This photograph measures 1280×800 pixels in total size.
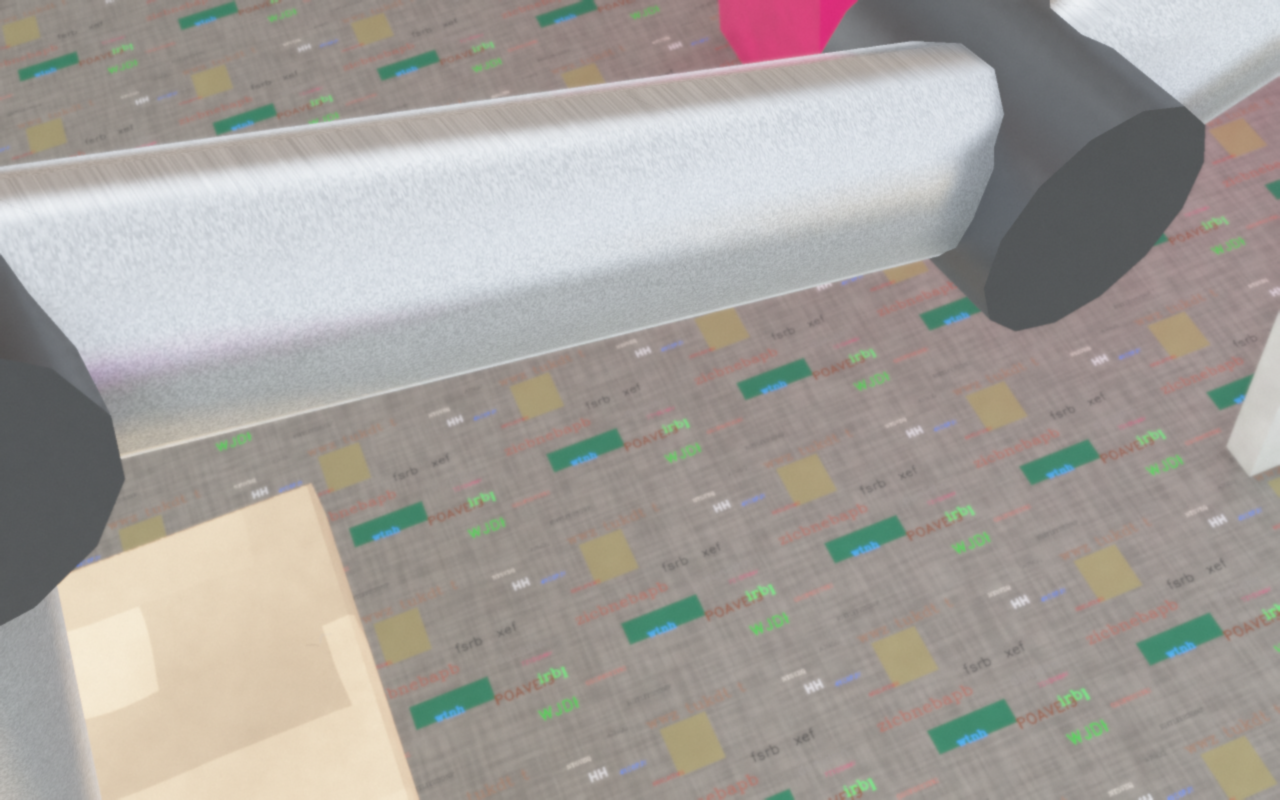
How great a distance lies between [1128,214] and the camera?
0.310 m

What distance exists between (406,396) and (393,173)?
1394 mm

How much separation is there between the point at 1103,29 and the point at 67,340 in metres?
0.203

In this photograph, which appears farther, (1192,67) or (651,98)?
(1192,67)

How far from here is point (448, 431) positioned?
1574 millimetres

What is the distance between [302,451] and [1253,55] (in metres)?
1.349

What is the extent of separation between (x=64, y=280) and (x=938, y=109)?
0.157m

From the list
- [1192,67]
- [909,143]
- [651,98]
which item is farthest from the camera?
[1192,67]

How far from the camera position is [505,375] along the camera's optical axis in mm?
1609

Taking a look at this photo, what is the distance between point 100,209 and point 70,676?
91 mm

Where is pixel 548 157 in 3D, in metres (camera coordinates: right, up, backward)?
(-0.014, 0.037, -0.239)

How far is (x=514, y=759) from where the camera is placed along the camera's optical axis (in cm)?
136.7

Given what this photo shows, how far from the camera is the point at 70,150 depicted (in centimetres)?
185.4

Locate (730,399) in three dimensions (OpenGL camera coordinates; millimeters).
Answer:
(90, 0, -1568)

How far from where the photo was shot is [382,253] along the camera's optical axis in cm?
22.1

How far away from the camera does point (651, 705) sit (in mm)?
1386

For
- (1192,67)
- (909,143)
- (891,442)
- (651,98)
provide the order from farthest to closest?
(891,442) > (1192,67) > (909,143) > (651,98)

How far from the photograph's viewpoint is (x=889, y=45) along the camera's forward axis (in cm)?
30.2

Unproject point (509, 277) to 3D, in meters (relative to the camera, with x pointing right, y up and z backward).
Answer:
(-0.019, 0.018, -0.234)

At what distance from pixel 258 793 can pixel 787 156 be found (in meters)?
0.423

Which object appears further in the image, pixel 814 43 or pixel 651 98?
pixel 814 43

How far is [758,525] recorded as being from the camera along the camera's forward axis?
4.862ft
